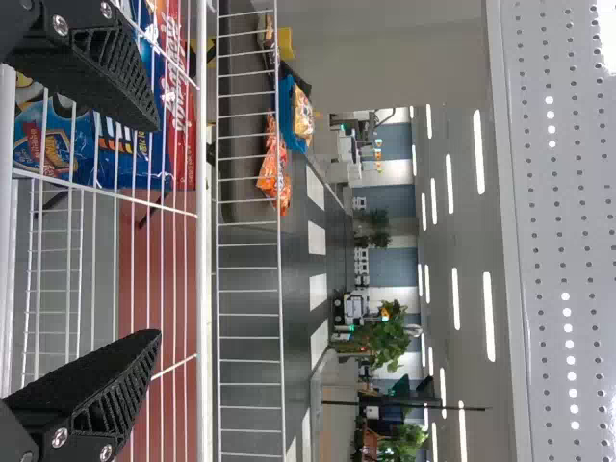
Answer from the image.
Pixel <377, 21> is how far from the camera (millimetres)? Reply in plain English.
Answer:
The depth is 1527 millimetres.
Which of pixel <420, 76> and pixel <543, 420> is at the greater distance from the camera? Reply in plain English.
Answer:
It would be pixel <420, 76>.
Find the distance between pixel <556, 240> and pixel <3, 111>. In millimetres, please. Reply in plain English.
Answer:
~466 millimetres
Report the depth value at pixel <3, 111>. In millimetres, please. Reply in plain English.
Answer:
I'd estimate 219 millimetres.
